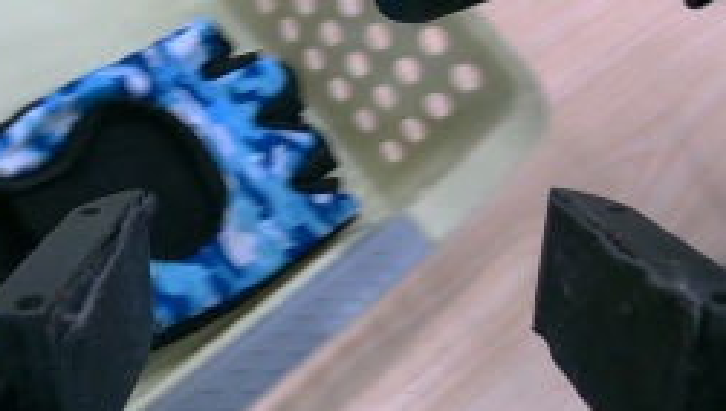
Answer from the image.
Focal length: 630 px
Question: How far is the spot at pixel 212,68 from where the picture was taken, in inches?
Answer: About 8.5 inches.

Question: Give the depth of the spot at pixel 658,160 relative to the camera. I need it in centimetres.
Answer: About 33.0 centimetres.

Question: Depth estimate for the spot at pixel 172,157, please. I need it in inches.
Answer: About 7.5 inches.

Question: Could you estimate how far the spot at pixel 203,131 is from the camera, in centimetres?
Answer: About 20.3 centimetres.

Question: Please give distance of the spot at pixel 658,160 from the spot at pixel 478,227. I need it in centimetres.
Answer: About 12.2 centimetres.

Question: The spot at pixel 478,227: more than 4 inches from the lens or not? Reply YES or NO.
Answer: YES.

